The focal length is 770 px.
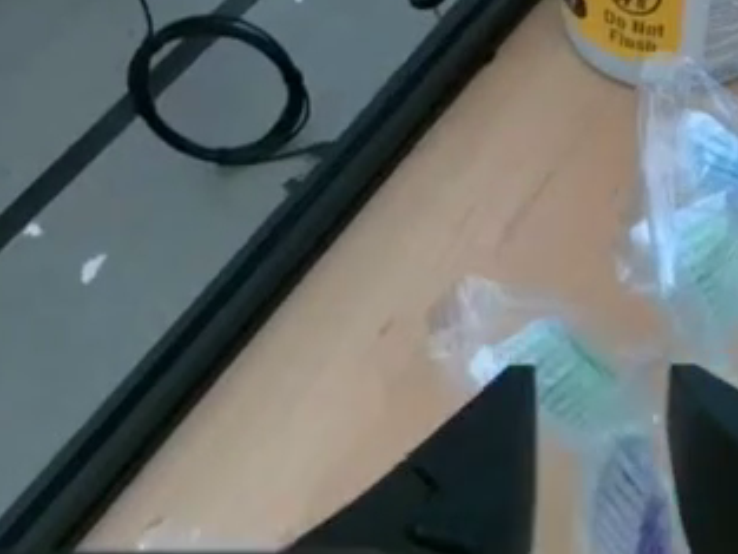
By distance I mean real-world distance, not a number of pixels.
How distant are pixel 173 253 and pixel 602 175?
1.244 m

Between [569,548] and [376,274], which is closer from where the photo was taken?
[569,548]

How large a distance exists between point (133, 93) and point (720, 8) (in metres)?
1.243

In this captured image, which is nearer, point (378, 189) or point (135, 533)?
point (135, 533)

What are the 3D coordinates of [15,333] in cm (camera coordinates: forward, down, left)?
(149.7, 9.8, 60.8)

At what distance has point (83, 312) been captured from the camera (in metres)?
1.472

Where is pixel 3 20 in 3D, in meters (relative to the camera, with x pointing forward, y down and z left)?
(1.924, -0.589, 0.816)

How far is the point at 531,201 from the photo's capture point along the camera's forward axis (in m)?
0.316

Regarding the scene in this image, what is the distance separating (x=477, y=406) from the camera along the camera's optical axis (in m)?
0.089

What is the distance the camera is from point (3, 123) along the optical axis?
175.9cm

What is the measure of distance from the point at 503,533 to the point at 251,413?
248 mm

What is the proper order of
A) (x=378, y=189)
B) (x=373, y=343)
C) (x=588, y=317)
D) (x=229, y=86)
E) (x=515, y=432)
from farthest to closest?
(x=229, y=86)
(x=378, y=189)
(x=373, y=343)
(x=588, y=317)
(x=515, y=432)

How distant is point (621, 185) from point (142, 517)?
225 millimetres

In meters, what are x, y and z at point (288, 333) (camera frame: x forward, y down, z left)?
(0.322, 0.023, 0.030)

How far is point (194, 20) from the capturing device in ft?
4.373

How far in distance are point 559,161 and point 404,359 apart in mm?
108

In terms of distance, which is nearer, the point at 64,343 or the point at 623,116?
the point at 623,116

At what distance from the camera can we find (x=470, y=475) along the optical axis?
7.2cm

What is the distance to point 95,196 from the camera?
1591mm

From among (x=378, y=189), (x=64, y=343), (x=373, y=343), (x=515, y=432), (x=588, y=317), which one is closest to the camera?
(x=515, y=432)

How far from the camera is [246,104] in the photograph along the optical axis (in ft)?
5.137

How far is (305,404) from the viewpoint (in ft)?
1.003

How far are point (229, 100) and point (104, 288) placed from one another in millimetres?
428
